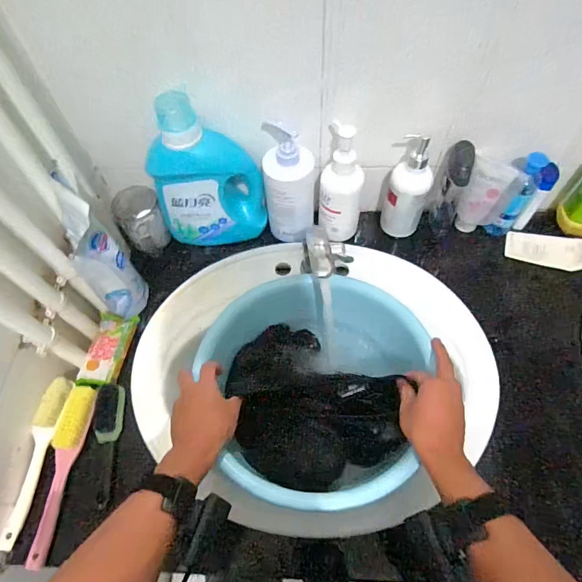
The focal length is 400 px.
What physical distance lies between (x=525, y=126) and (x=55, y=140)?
2.281ft

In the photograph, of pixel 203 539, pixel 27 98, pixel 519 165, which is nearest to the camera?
pixel 203 539

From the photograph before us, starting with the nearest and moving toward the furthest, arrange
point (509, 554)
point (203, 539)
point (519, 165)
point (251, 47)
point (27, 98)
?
point (509, 554)
point (203, 539)
point (27, 98)
point (251, 47)
point (519, 165)

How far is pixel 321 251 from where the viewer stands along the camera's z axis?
0.56 meters

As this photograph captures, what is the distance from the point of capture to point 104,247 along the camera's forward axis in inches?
22.96

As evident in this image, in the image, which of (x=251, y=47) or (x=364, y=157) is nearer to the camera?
(x=251, y=47)

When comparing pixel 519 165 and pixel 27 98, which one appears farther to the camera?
pixel 519 165

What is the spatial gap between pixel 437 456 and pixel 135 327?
0.49 metres

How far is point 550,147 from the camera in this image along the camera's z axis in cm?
62.9

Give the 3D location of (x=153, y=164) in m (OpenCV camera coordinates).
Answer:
(-0.204, -0.188, 0.593)

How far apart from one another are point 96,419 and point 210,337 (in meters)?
0.21

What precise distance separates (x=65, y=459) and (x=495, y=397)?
2.041ft

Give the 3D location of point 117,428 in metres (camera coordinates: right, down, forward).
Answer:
(-0.257, 0.204, 0.593)

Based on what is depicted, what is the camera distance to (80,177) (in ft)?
2.00

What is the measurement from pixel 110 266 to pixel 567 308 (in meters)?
0.74

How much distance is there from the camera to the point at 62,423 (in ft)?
1.89

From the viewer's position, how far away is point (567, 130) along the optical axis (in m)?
0.61

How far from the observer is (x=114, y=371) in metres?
0.62

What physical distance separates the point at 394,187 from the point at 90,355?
1.841 ft

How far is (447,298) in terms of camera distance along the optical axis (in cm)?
67.3

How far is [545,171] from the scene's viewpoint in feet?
2.08

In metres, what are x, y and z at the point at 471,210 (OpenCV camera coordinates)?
(0.313, -0.139, 0.695)

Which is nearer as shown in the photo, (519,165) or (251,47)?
(251,47)
